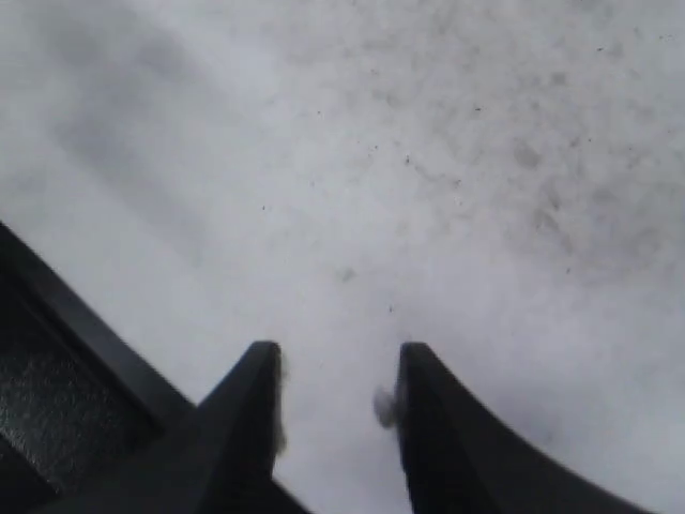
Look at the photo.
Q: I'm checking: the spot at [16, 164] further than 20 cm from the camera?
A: yes
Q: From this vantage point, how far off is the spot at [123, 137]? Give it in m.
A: The spot at [123, 137] sits about 0.323 m away.
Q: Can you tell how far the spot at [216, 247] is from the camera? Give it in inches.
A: About 12.6 in.
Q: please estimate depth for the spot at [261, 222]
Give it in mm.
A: 321 mm, roughly.
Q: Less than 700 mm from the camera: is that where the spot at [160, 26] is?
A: yes
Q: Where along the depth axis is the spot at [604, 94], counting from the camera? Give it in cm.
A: About 32.7 cm.
